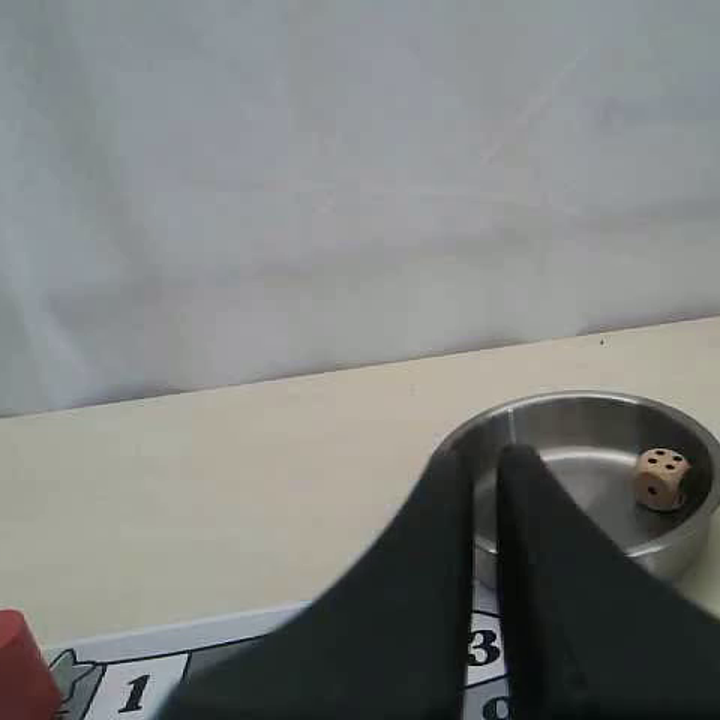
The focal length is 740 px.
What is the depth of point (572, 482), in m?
0.502
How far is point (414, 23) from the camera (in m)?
0.600
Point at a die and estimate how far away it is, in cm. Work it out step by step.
Location: (660, 468)
Endpoints: (655, 509), (666, 448)
Apparent span = sqrt((666 - 655)**2 + (509 - 448)**2) = 62 px
True span ~ 3.9 cm
Depth = focal length * true span / apparent span = 740 * 3.9 / 62 = 46.5 cm
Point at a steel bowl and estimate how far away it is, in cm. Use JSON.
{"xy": [591, 435], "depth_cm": 52.6}
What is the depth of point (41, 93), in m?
0.603
